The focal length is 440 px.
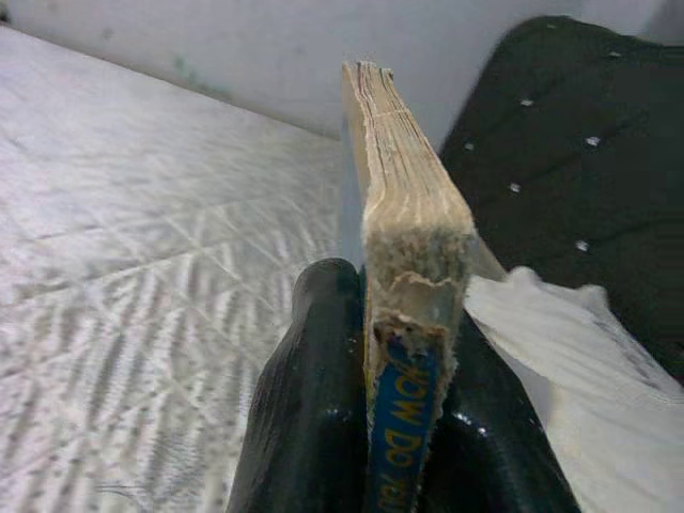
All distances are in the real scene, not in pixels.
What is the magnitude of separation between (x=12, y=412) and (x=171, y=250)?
304 mm

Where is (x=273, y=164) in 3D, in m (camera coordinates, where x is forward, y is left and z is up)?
(1.038, 0.173, 0.221)

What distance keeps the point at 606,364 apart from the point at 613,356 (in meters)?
0.03

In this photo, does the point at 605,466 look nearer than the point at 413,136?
No

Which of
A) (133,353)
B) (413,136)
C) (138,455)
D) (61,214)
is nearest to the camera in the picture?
(413,136)

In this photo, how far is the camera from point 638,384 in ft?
1.82

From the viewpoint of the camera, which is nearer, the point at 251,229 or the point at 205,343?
the point at 205,343

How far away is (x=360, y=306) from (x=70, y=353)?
49.3 cm

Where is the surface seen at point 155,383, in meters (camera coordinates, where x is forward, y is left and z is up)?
(0.473, 0.208, -0.139)

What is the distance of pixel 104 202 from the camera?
26.91 inches

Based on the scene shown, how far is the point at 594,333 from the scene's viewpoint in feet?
2.06

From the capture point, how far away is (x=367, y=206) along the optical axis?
0.06m

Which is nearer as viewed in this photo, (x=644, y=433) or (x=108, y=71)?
(x=644, y=433)

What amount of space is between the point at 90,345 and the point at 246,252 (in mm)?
293

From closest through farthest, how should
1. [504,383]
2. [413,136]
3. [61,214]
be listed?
1. [504,383]
2. [413,136]
3. [61,214]

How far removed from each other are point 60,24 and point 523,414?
141.9 cm

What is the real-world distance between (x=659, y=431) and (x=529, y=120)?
2.649 ft

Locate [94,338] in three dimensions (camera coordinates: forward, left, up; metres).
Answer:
(0.487, 0.283, -0.093)

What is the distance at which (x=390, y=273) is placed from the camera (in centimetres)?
5.8

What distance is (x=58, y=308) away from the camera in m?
0.50

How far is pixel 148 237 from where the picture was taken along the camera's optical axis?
2.157 feet

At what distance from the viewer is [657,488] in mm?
445

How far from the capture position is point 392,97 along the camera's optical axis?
0.13 metres
